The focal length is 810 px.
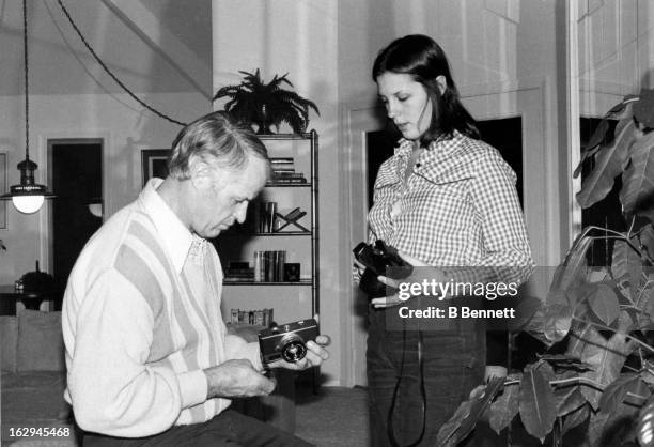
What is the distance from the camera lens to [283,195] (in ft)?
18.1

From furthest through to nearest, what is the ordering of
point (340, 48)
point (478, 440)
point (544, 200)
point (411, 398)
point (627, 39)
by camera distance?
point (340, 48)
point (544, 200)
point (627, 39)
point (478, 440)
point (411, 398)

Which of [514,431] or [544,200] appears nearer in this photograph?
[514,431]

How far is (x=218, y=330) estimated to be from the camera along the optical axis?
1745mm

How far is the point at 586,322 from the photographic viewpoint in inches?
52.7

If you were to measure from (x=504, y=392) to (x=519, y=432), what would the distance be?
6.08 feet

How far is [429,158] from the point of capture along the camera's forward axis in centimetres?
183

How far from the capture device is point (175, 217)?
160 cm

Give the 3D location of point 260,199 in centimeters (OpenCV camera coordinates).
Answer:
(-45, -16, 547)

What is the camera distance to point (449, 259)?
1.77 metres

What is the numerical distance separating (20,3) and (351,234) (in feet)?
12.2

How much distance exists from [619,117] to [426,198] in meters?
0.59

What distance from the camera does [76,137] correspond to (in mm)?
7891

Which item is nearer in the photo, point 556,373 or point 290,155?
point 556,373

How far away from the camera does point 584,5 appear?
3920 mm

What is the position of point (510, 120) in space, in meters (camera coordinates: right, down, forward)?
(1.05, -0.59, 4.65)

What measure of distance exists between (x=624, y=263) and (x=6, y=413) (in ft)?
9.08

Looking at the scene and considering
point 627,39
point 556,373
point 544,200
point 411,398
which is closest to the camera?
point 556,373

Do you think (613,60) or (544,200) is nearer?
(613,60)

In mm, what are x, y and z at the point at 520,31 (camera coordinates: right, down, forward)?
(1087, -1075, 4535)

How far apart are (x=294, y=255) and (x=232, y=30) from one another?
5.26ft

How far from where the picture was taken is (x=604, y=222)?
3.20m

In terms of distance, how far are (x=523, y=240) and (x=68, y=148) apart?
6.84 m
